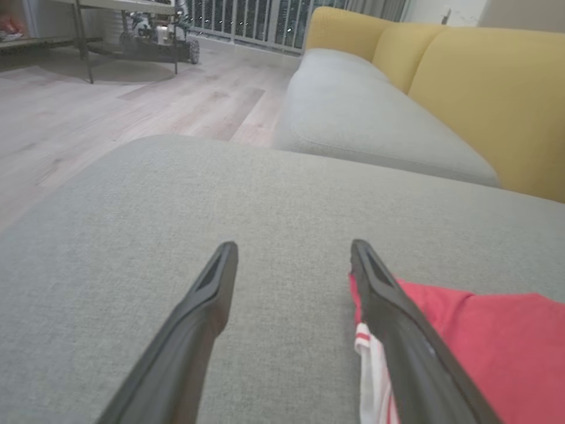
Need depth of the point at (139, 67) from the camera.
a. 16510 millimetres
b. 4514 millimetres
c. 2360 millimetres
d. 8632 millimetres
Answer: c
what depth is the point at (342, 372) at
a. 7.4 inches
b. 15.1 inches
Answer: a
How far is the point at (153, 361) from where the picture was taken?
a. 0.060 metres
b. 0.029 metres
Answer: a
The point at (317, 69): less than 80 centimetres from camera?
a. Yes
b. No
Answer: b
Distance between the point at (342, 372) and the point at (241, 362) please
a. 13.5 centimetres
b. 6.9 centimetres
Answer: b
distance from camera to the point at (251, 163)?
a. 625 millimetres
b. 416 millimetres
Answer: b
